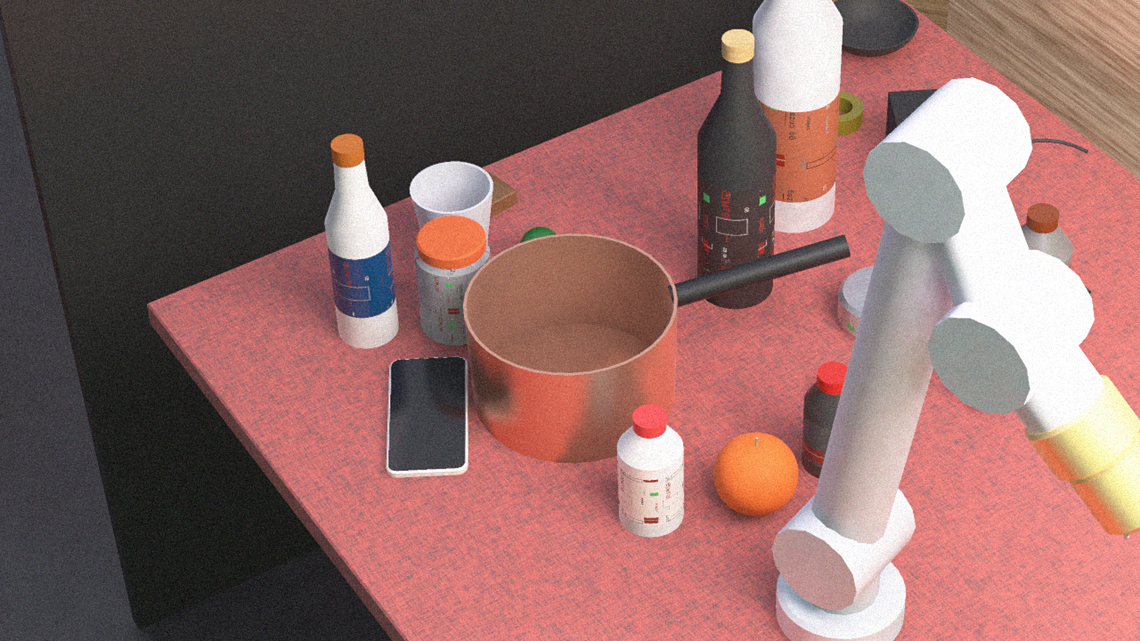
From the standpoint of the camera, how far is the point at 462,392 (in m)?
2.410

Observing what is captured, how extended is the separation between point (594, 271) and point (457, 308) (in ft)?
0.452

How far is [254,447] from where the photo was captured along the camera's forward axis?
2.385m

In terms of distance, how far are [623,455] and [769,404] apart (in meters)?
0.226

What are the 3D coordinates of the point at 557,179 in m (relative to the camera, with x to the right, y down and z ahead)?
(-0.013, -0.150, 2.663)

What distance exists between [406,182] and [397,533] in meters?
0.796

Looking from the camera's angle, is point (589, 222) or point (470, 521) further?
point (589, 222)

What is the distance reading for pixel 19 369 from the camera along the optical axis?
355.7 centimetres

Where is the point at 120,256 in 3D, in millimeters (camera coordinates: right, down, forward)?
(-504, -71, 2821)

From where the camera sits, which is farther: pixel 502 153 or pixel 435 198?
pixel 502 153

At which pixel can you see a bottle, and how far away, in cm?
[359,252], 239.2 cm

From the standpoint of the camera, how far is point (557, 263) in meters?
2.434

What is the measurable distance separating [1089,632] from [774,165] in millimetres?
545

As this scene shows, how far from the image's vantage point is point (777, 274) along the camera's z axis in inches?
92.54

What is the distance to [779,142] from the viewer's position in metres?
2.511

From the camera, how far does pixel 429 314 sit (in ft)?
8.038

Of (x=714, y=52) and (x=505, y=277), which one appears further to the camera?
(x=714, y=52)

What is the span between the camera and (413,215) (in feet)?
8.619
